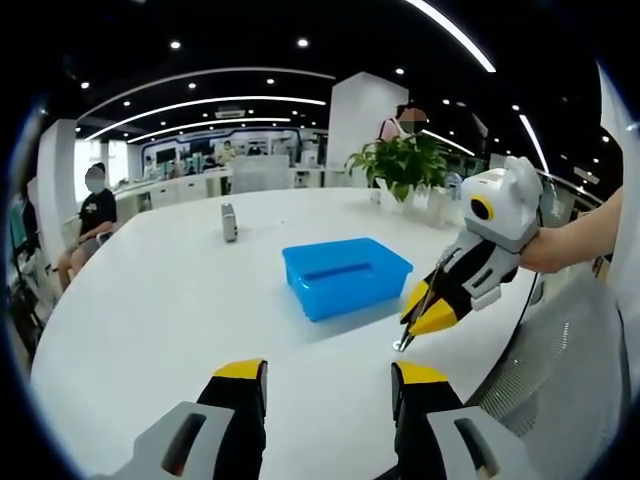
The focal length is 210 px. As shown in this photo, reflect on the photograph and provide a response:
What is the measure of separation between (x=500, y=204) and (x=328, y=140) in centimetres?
388.8

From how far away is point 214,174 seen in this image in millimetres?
2229

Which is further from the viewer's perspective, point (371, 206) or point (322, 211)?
point (371, 206)

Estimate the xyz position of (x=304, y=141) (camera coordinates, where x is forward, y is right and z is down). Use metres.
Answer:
(4.394, -0.636, -2.807)

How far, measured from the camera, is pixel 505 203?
12.6 centimetres

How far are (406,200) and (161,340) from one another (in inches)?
31.89

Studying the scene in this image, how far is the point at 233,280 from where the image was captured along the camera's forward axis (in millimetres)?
325

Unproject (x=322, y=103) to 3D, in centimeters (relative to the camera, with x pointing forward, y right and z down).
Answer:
(385.5, -20.5, -359.1)

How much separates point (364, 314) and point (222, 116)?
548.8cm

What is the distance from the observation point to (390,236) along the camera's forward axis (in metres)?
0.558

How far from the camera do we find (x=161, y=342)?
18.7 cm

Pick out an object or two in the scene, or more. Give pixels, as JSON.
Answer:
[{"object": "container", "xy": [345, 276]}]

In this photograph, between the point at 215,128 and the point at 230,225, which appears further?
the point at 215,128

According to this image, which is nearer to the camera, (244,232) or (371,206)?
(244,232)

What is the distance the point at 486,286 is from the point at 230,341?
27.5cm

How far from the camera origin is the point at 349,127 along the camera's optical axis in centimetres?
281.9

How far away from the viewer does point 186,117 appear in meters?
3.292

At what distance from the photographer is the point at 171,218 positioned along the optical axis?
24.38 inches
